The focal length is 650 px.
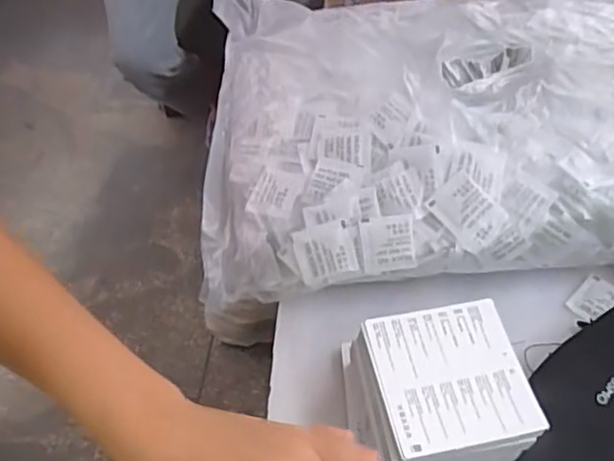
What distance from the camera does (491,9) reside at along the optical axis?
0.667 meters

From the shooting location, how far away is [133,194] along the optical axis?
5.696ft

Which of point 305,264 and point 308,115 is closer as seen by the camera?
point 305,264

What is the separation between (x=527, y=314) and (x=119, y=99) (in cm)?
173.7

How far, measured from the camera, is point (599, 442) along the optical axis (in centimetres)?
40.1

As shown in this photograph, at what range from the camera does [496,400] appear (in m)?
0.389

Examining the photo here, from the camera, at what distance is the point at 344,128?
0.526 metres

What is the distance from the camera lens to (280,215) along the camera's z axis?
50.8 centimetres

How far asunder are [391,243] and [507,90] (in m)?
0.163

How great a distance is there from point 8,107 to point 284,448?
2038mm

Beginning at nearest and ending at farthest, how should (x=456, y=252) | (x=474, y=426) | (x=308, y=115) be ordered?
1. (x=474, y=426)
2. (x=456, y=252)
3. (x=308, y=115)

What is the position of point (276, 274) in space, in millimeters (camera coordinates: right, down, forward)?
(-23, 35, 504)

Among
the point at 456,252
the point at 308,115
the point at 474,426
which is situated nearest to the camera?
the point at 474,426

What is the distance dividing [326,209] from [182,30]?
1.507m

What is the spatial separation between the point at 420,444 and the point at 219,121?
0.364 m

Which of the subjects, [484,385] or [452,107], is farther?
[452,107]

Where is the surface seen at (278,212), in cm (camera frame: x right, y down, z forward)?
(-2.1, -1.2, 51.0)

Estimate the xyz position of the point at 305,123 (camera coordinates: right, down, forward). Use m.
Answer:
(0.000, -0.085, 0.543)

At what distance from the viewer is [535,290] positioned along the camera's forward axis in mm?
521

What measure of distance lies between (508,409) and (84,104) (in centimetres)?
198.4

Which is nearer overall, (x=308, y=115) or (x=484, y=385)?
(x=484, y=385)

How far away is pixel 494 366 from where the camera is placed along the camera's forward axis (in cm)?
40.8

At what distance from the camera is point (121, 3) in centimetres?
146.5
